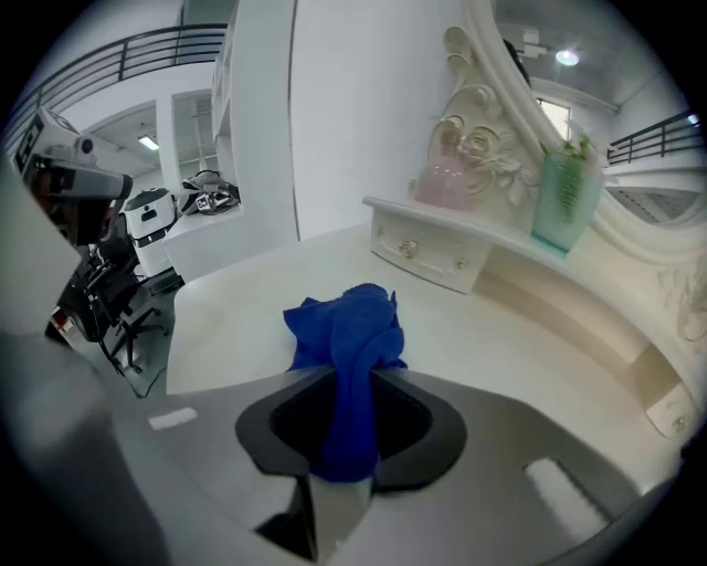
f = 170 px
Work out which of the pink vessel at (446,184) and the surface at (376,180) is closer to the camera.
the pink vessel at (446,184)

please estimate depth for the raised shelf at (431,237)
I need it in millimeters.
188 millimeters

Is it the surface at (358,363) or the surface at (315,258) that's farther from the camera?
the surface at (315,258)

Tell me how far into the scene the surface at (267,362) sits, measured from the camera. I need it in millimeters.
124 millimeters

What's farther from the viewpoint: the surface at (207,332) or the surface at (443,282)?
the surface at (443,282)

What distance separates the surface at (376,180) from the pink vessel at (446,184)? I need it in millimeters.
252 millimeters

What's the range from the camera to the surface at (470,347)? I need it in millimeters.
136 millimeters

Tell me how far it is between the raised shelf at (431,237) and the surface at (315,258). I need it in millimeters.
180 millimeters

